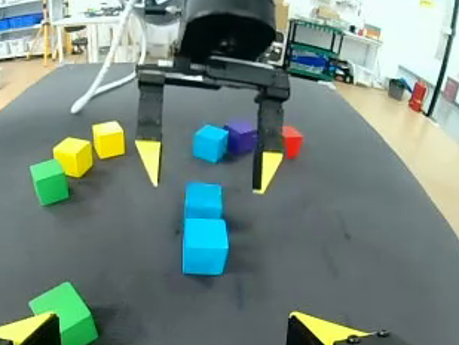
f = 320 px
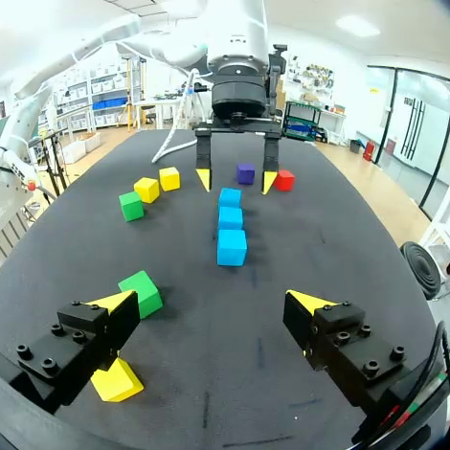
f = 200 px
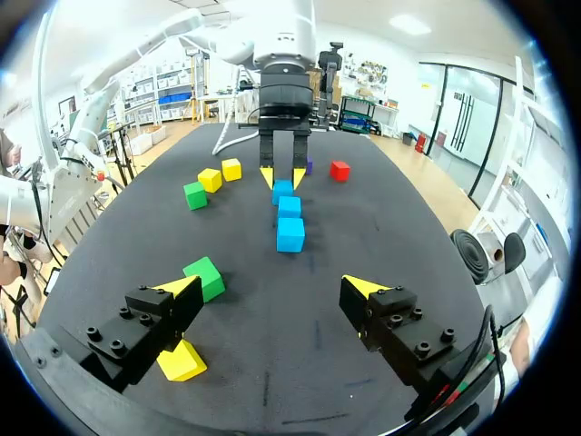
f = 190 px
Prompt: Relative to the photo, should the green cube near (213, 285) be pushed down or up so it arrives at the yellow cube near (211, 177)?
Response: up

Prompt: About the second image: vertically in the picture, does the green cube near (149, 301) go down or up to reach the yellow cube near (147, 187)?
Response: up

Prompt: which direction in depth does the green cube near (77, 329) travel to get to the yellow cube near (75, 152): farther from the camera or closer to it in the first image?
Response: farther

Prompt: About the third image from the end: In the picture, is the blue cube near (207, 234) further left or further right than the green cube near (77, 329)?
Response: right

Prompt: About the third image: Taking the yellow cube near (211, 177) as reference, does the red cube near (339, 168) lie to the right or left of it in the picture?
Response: right

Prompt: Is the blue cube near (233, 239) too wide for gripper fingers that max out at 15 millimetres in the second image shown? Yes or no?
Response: yes

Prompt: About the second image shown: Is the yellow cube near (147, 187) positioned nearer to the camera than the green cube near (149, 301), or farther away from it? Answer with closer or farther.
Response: farther

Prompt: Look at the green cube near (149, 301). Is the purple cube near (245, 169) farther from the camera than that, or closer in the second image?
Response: farther

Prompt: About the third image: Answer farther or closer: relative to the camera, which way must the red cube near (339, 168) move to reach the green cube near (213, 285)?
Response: closer

